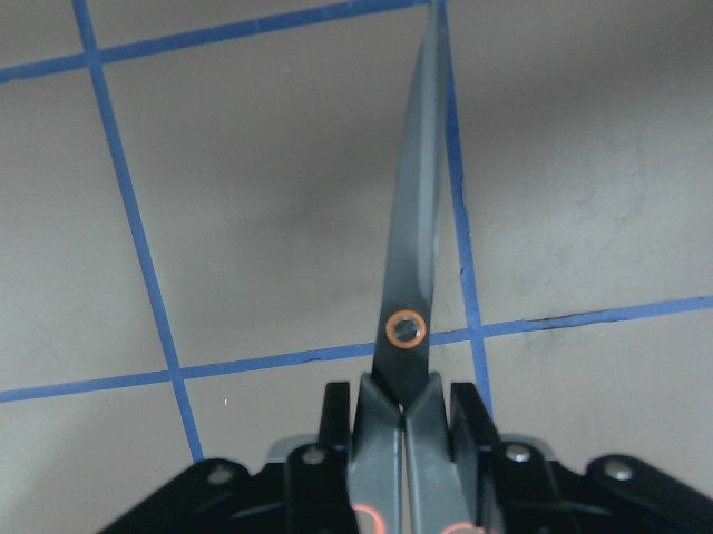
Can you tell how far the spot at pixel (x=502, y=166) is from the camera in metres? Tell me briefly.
0.368 m.
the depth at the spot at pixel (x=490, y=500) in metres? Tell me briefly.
That's 0.105 m.
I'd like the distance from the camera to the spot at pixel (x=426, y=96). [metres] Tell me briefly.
Around 0.146 m.
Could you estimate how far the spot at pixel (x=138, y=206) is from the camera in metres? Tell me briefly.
The spot at pixel (x=138, y=206) sits about 0.385 m away.
